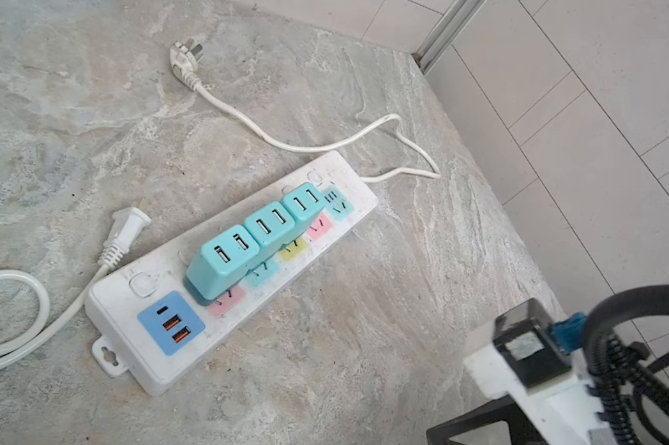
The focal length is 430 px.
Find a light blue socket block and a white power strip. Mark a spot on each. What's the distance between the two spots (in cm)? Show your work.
Light blue socket block: at (226, 257), depth ≈ 28.2 cm
White power strip: at (150, 278), depth ≈ 29.2 cm
Offset in the image plane ≈ 5.6 cm
Depth offset = 29.2 − 28.2 = 1.0 cm
Distance = √(offset in the image plane² + depth offset²) = √(5.6² + 1.0²) = 5.7 cm
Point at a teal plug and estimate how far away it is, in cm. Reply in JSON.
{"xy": [303, 203], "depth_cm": 34.3}
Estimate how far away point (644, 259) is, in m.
0.597
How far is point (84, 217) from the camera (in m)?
0.323
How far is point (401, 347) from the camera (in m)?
0.419
